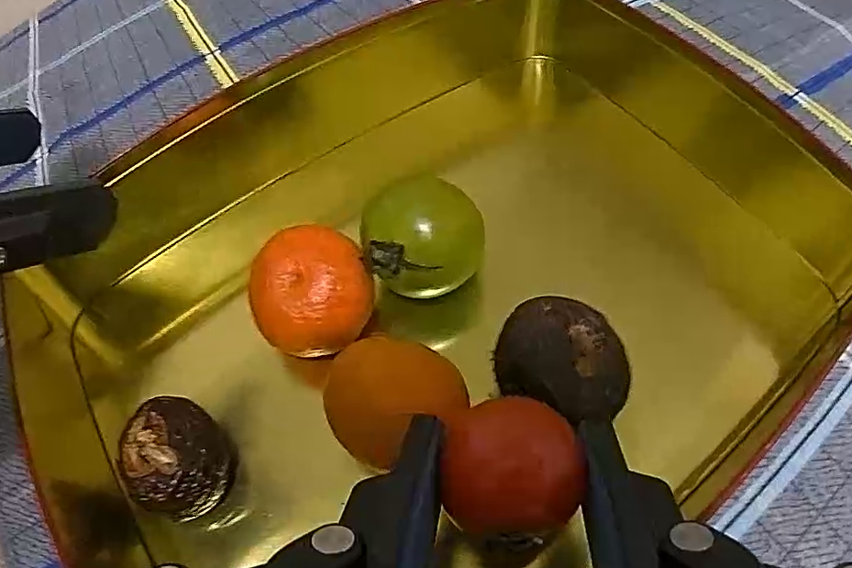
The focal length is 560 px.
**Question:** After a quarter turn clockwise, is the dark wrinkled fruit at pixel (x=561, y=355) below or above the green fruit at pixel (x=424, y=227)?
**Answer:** below

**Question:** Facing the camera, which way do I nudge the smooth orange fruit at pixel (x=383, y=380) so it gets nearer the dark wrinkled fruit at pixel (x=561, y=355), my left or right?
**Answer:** left

